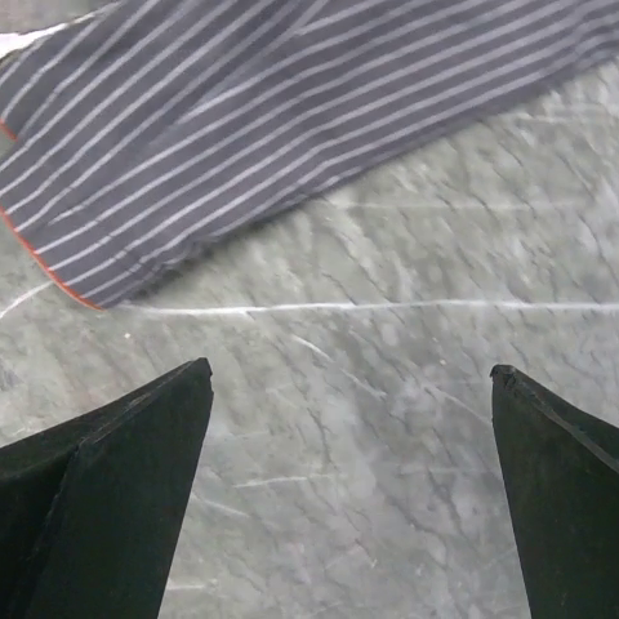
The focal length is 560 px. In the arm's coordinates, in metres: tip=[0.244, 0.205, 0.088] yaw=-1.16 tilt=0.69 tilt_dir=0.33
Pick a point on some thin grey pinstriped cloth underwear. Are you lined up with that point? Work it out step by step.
Thin grey pinstriped cloth underwear: at (192, 110)
Going straight down, the gripper lands at: (342, 317)
Gap right in the image ~ -0.049 m
Gap up in the image ~ 0.076 m
Image right, in the arm's axes = (cos(yaw), sin(yaw)) = (cos(-1.16), sin(-1.16)) = (0.399, -0.917)
Image up, in the arm's axes = (-sin(yaw), cos(yaw)) = (0.917, 0.399)
Move = gap right * image right + gap up * image up = -0.049 * (0.399, -0.917) + 0.076 * (0.917, 0.399) = (0.050, 0.075) m
Target = tip + move = (0.244, 0.205) + (0.050, 0.075) = (0.294, 0.280) m
Length of the move = sqrt(0.050**2 + 0.075**2) = 0.090 m
Lined up (within 0.02 m)? 0.090 >= 0.02, so no
